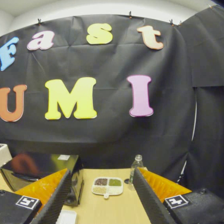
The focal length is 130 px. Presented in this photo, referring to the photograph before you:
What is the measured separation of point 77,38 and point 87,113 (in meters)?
0.629

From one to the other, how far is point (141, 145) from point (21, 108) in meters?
0.894

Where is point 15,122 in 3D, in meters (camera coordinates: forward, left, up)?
(0.735, 0.715, -0.073)

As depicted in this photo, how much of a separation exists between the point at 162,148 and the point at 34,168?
79.8cm

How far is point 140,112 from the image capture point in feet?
2.580

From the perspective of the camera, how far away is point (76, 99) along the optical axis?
0.778m

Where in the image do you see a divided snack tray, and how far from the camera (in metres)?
(107, 186), 0.547 metres

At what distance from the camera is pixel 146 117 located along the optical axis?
794 millimetres

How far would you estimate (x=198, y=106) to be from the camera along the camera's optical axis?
0.744m

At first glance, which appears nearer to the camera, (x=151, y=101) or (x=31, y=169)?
(x=31, y=169)

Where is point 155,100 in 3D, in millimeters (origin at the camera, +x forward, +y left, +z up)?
(787, -284, 89)

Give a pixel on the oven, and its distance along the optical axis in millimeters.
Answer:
[40, 170], 389 millimeters

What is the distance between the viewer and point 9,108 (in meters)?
0.727

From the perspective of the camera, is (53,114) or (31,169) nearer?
(31,169)

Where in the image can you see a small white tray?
(66, 223)

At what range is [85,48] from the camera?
0.749m

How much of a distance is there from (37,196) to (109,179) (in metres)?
0.642

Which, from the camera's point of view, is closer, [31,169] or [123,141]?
[31,169]

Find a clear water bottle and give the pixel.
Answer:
(136, 165)

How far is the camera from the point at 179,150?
817 millimetres

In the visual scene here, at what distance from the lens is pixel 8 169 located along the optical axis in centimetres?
33.4
